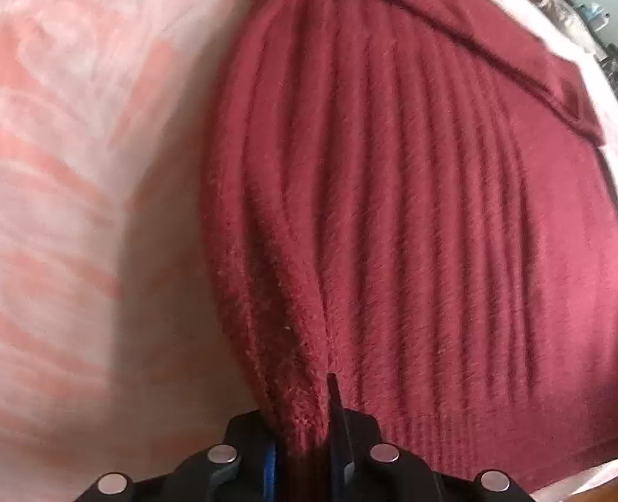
Compared to point 12,334, how much farther from the lens is point 301,86? (Unit: cm) No need to be exact.
=> 8 cm
Estimate depth: point 492,26. (Unit: cm) No need to be exact.
=> 31 cm
Please tell me the depth of point 19,177 as seen from the camera. (Unit: cm) No need to be exact.
=> 12 cm
How far from the camera would you say point 20,103 is? (Unit: cm) No need to be exact.
=> 13 cm
